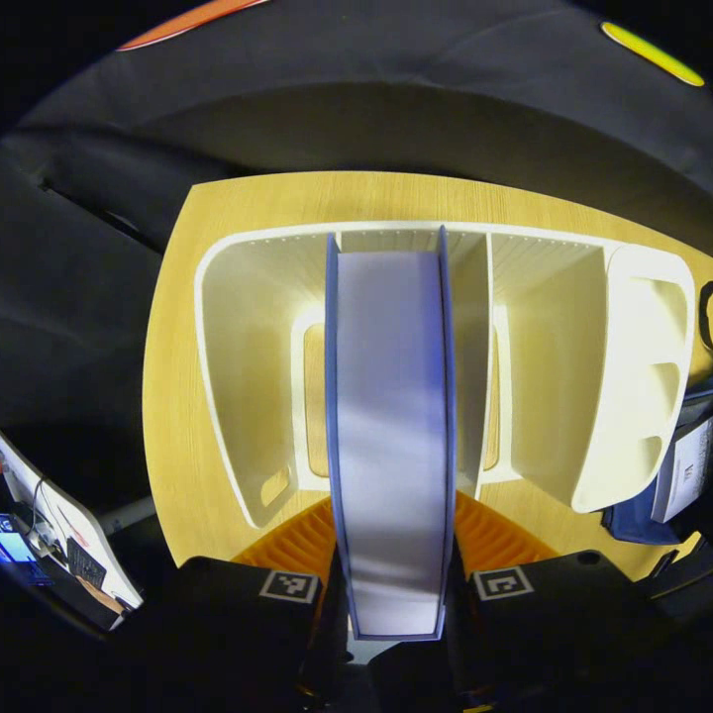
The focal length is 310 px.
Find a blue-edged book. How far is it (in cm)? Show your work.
Location: (390, 416)
Opposite edges: (326, 437), (454, 433)
Apparent size = sqrt((454 - 326)^2 + (437 - 433)^2) = 128 px
Real size: about 4.3 cm
Depth = focal length * real size / apparent size = 310 * 4.3 / 128 = 10.4 cm
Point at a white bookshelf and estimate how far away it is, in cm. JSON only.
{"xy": [559, 376], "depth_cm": 21.8}
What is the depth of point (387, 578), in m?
0.09
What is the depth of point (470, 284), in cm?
17.6
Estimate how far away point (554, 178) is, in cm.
29.2
